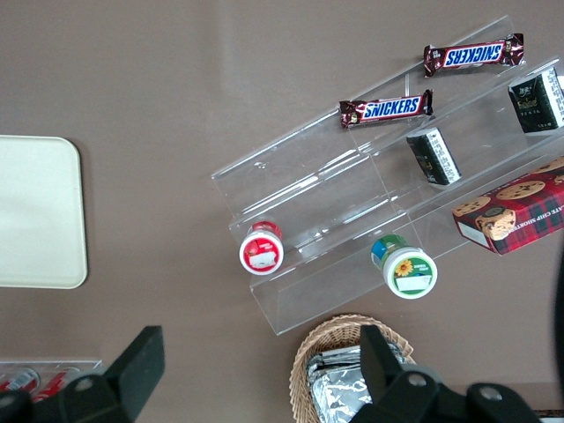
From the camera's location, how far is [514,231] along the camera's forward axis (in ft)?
1.16

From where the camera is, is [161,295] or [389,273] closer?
[389,273]

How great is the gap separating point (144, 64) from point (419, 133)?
415 millimetres

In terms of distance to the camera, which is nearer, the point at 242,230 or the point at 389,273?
the point at 389,273

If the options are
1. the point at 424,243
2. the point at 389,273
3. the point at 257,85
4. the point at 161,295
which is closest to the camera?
the point at 389,273

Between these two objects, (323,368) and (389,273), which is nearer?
(389,273)

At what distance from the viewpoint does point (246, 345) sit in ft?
2.02

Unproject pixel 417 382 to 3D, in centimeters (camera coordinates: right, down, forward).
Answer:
(3.6, 4.9, 9.8)

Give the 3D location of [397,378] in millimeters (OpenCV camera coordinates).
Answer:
(32, 49, 102)

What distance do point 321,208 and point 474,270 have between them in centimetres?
28.0

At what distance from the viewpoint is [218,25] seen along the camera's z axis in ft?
1.73

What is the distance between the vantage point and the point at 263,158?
55.7cm

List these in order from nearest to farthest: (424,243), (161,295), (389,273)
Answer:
1. (389,273)
2. (424,243)
3. (161,295)

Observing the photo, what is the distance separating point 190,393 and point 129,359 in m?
0.60

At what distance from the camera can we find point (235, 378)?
624 mm

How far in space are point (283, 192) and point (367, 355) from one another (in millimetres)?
448

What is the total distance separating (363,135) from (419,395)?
1.620 feet

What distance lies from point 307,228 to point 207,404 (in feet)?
1.21

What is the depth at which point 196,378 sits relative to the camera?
2.048 feet

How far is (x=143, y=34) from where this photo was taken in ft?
1.73

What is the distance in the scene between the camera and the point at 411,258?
349 millimetres

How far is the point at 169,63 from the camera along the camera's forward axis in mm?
535

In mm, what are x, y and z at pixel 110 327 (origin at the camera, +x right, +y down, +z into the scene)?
(-307, 206, 611)
